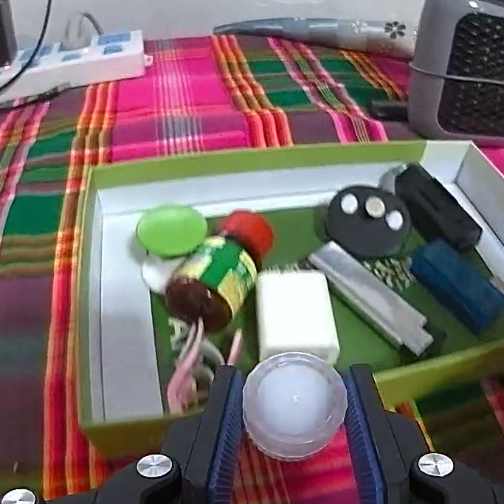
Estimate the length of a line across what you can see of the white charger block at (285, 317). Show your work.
Actual span ≈ 3.2 cm
Edge pixels: (258, 318), (334, 317)
Apparent span = sqrt((334 - 258)^2 + (318 - 317)^2) = 76 px
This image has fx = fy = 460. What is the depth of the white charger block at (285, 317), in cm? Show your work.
Depth = focal length * actual span / apparent span = 460 * 3.2 / 76 = 19.4 cm
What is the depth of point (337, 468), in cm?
16.5
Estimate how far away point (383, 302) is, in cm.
21.0
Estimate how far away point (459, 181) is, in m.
0.298
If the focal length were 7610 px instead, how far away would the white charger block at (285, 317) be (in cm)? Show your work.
Depth = focal length * actual span / apparent span = 7610 * 3.2 / 76 = 320.4 cm
